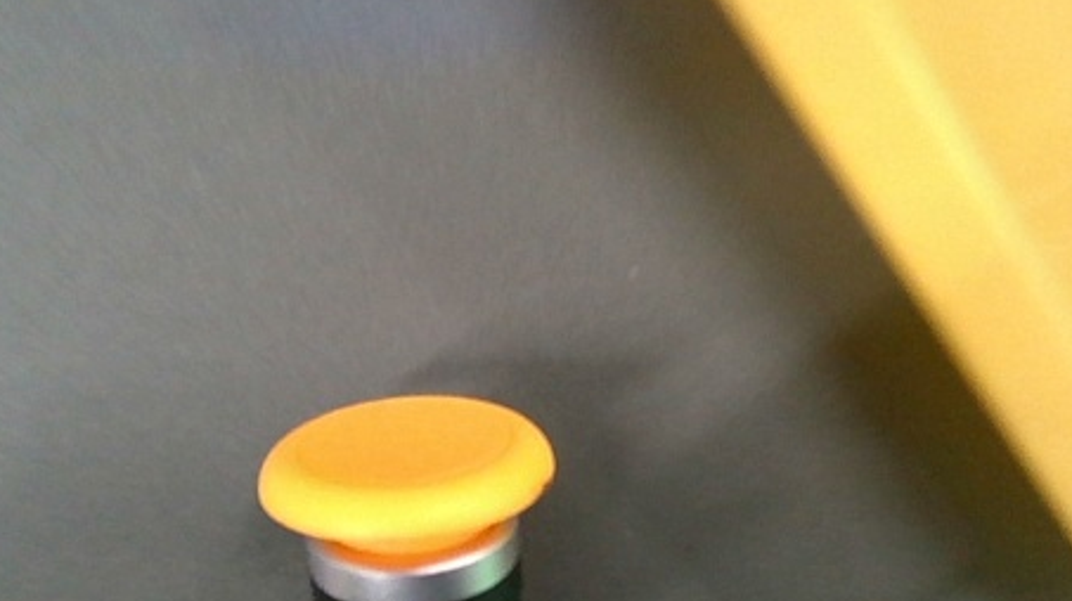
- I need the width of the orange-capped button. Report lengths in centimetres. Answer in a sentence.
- The real width of the orange-capped button is roughly 3.9cm.
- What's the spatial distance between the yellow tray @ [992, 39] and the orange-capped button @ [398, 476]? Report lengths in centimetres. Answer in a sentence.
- As the crow flies, the yellow tray @ [992, 39] to the orange-capped button @ [398, 476] is 11.0cm.
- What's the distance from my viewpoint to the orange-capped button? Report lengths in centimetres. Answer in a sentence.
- In camera coordinates, the orange-capped button has a depth of 11.8cm.
